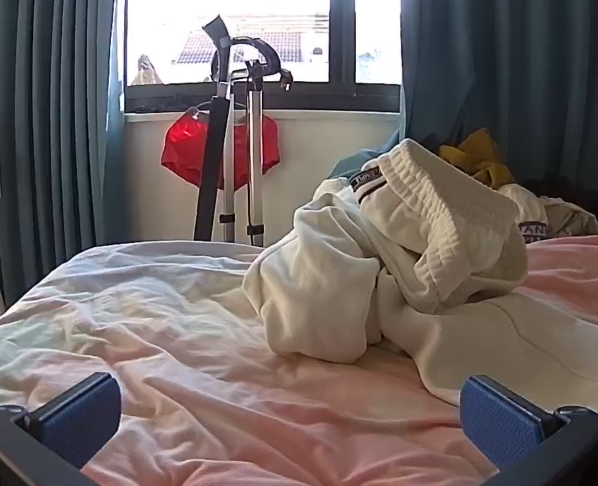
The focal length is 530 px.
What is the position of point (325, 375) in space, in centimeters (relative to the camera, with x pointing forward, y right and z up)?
(49.9, 2.5, -12.7)

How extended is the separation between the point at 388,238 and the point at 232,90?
1.096 meters

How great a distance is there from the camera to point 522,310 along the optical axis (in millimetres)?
562

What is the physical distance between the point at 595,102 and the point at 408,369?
1.721m

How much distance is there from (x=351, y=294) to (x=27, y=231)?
5.547 ft

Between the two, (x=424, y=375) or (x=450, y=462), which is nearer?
(x=450, y=462)

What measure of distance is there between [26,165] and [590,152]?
2123 mm

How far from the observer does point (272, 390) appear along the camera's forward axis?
0.478m

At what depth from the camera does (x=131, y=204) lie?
187.2cm

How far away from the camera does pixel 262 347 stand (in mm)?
557

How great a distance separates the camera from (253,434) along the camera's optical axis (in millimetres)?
402

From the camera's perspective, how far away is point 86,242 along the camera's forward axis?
182.7cm

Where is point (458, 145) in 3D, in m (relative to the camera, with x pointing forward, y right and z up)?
(1.563, 0.492, 0.301)

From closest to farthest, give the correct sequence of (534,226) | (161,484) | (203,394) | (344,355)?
(161,484) → (203,394) → (344,355) → (534,226)

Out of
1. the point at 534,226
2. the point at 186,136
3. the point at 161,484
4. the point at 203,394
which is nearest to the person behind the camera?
the point at 161,484

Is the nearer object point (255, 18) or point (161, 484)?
point (161, 484)

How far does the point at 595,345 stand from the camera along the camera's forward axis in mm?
513

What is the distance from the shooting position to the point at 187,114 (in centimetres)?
164.8

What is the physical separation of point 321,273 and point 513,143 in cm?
149.0

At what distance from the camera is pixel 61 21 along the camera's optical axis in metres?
1.633

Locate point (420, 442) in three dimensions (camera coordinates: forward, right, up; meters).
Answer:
(0.393, 0.097, -0.159)

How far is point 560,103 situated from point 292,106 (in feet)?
3.285

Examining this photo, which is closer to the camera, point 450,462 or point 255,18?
point 450,462
